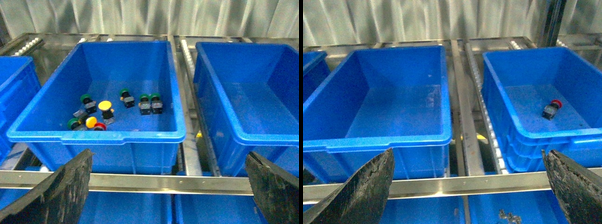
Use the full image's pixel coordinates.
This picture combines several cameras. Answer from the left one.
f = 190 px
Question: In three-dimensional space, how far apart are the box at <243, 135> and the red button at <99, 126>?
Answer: distance from the box at <243, 135> to the red button at <99, 126> is roughly 39.2 centimetres

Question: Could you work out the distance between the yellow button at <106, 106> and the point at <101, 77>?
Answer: distance from the yellow button at <106, 106> to the point at <101, 77> is roughly 28.0 centimetres

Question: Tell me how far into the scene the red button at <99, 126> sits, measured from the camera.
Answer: The camera sees the red button at <99, 126> at a depth of 56.6 centimetres.

